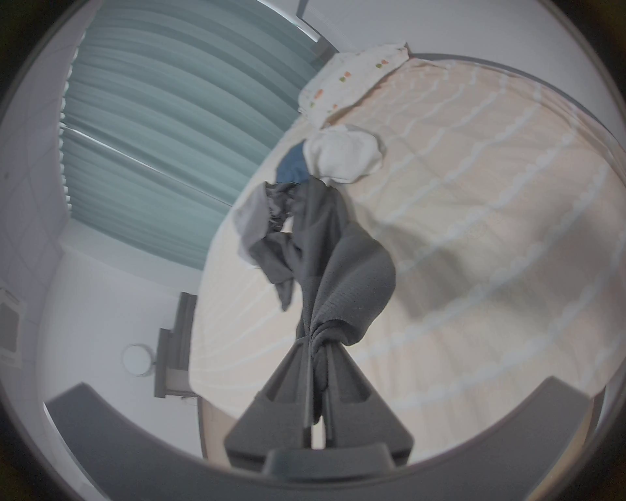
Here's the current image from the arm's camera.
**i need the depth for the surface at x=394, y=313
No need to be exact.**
Around 8 in

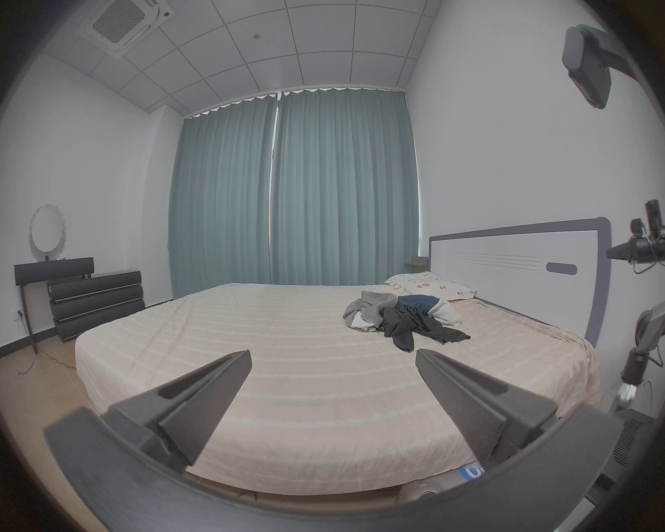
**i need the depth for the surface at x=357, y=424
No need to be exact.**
Around 11 in

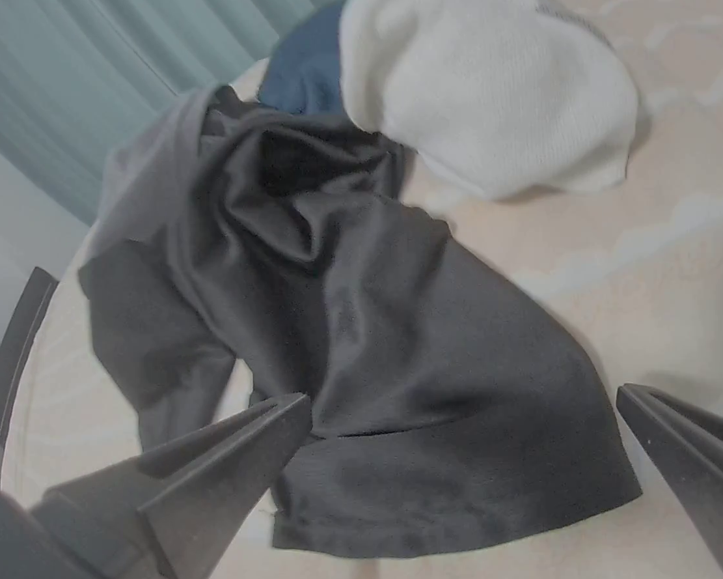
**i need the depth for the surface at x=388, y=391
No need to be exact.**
Around 5 in

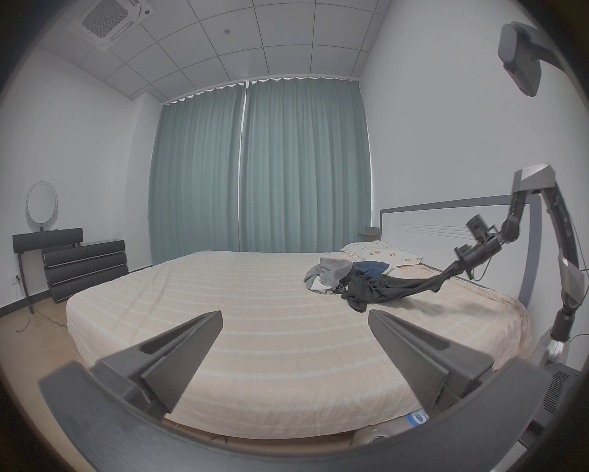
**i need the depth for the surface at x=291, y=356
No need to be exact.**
Around 13 in

